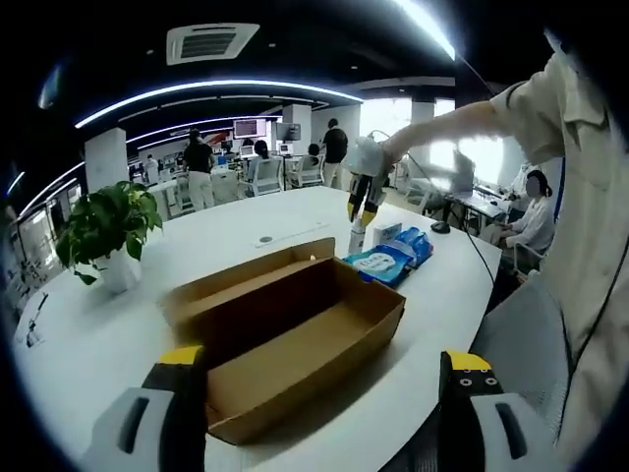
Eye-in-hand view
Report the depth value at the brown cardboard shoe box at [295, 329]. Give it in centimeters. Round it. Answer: 33 centimeters
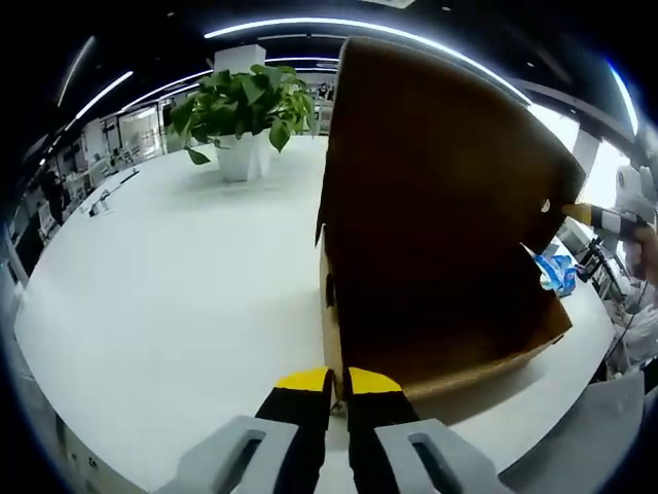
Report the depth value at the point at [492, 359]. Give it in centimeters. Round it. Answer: 19 centimeters
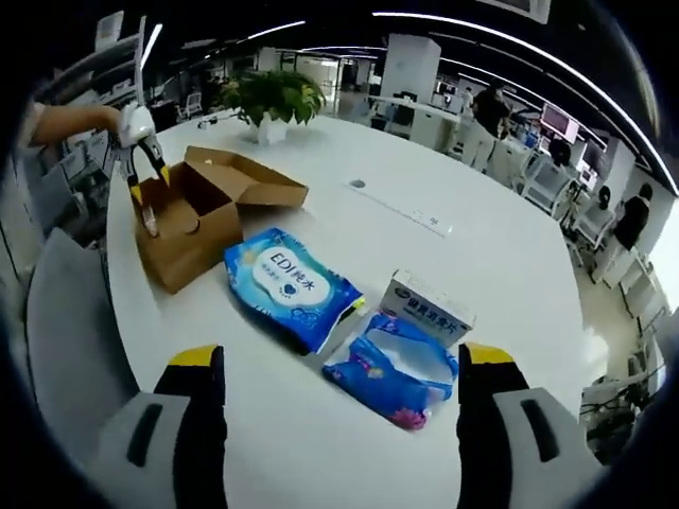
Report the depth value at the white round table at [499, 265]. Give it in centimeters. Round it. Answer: 38 centimeters
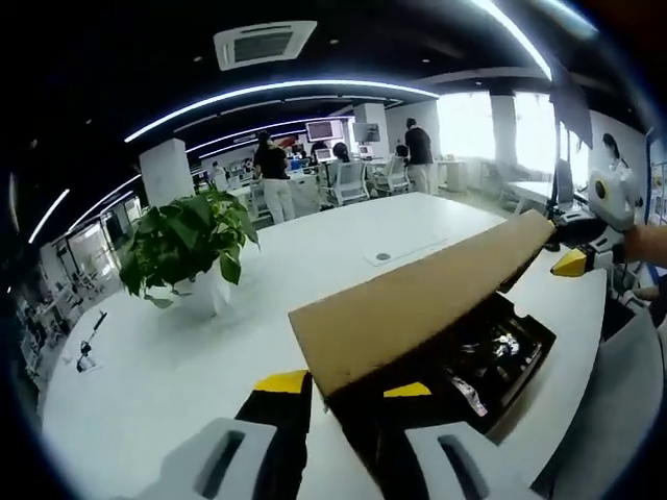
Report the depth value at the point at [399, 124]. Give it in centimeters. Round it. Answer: 484 centimeters
